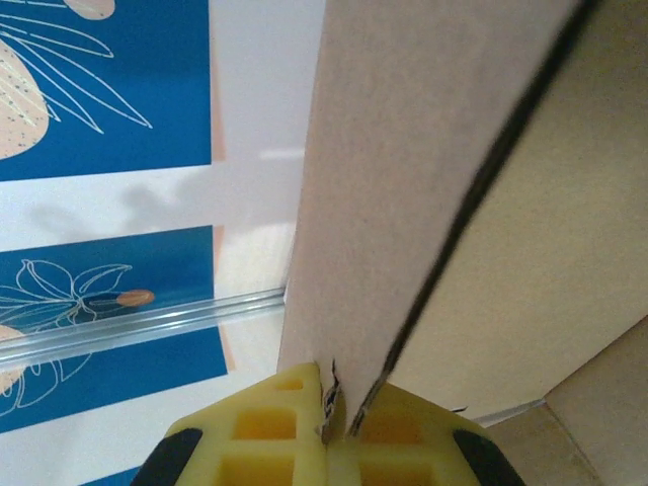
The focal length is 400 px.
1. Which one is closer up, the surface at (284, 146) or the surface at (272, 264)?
surface at (284, 146)
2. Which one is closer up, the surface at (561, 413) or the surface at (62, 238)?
surface at (561, 413)
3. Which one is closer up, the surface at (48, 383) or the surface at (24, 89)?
surface at (24, 89)
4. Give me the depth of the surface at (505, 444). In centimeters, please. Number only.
21.1
